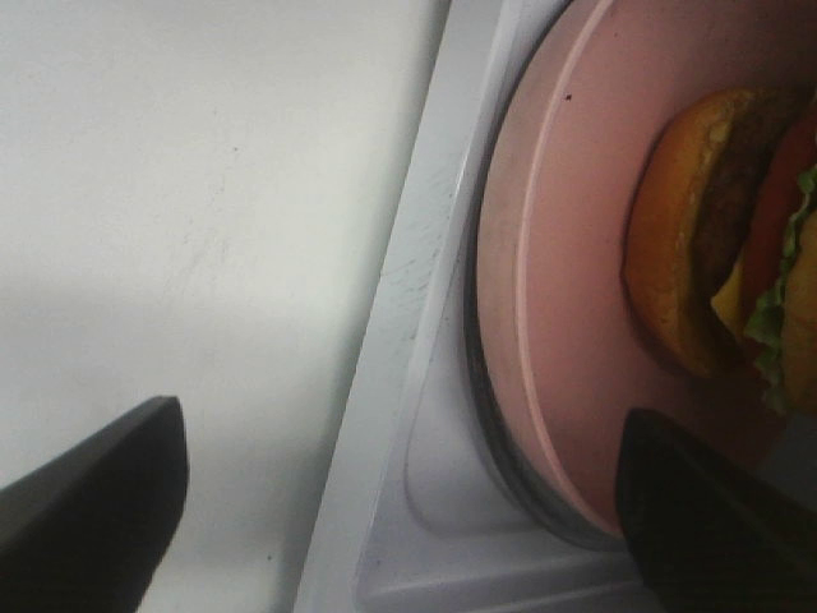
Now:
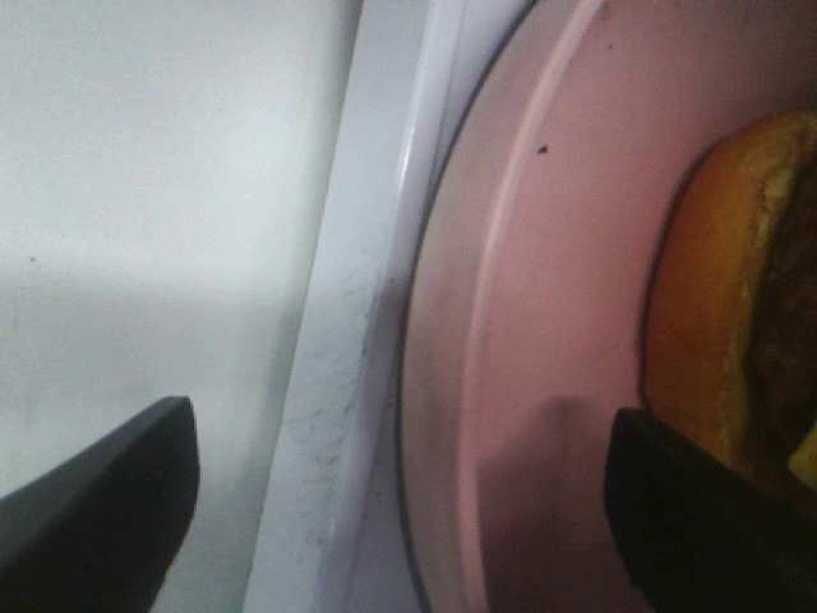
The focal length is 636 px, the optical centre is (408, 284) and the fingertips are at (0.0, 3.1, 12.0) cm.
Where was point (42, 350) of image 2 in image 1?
[236, 209]
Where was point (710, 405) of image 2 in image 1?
[666, 274]
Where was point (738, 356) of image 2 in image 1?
[685, 242]
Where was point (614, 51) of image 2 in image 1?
[618, 38]
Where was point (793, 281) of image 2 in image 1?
[722, 190]
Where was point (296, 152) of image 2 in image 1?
[395, 95]
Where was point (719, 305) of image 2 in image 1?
[675, 206]
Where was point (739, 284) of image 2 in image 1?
[689, 193]
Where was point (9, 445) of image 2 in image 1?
[210, 271]
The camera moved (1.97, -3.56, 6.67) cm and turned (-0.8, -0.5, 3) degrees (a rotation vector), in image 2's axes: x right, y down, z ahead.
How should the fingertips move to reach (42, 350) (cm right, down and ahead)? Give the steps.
Same point in image 1: (236, 209)
Lens distortion: small
Without the rotation = (236, 209) rotated by (0.8, 0.5, -3) degrees = (238, 209)
Parallax in x = 238 - 42 = 196 px
Pixels from centre = 238 - 408 = -170 px
Depth = (focal length * move right - pixels from centre * move ahead) / parallax = (636 * 1.97 - (-170) * 6.67) / 196 = (1252.92 - (-1133.9)) / 196 = 2386.82 / 196 = 12.2 cm
Right of the camera = (x - centre x) * depth / focal length = (42 - 408) * 12.2 / 636 = -7.0 cm
Down from the camera = (y - centre y) * depth / focal length = (350 - 284) * 12.2 / 636 = 1.3 cm
From the fingertips = (right, down, depth) - fingertips = (-7.0, 1.3, 12.2) - (0.0, 3.1, 12.0) = (-7.0, -1.8, 0.2) cm
Between the fingers? no
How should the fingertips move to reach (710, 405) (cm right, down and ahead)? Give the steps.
Same point in image 1: (666, 274)
Lens distortion: small
Without the rotation = (666, 274) rotated by (0.8, 0.5, -3) degrees = (671, 251)
Parallax in y = 251 - 405 = -154 px
Pixels from centre = 251 - 284 = -33 px
Depth = (focal length * move down - pixels from centre * move ahead) / parallax = (636 * (-3.56) - (-33) * 6.67) / (-154) = (-2264.16 - (-220.11)) / (-154) = -2044.05 / (-154) = 13.3 cm
Right of the camera = (x - centre x) * depth / focal length = (710 - 408) * 13.3 / 636 = 6.3 cm
Down from the camera = (y - centre y) * depth / focal length = (405 - 284) * 13.3 / 636 = 2.5 cm
From the fingertips = (right, down, depth) - fingertips = (6.3, 2.5, 13.3) - (0.0, 3.1, 12.0) = (6.3, -0.6, 1.3) cm
Between the fingers? no
